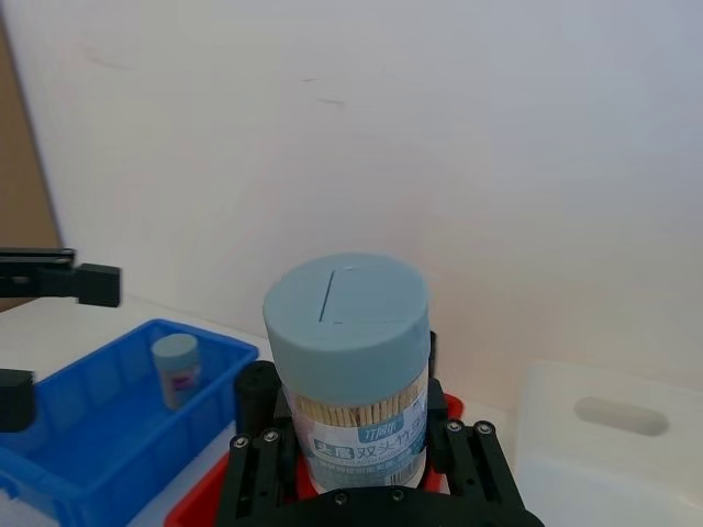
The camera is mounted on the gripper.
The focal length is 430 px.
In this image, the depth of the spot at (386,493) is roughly 11.3 cm.
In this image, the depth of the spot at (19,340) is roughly 65.6 cm.
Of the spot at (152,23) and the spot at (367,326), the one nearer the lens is the spot at (367,326).
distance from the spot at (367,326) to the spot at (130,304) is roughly 76.2 cm
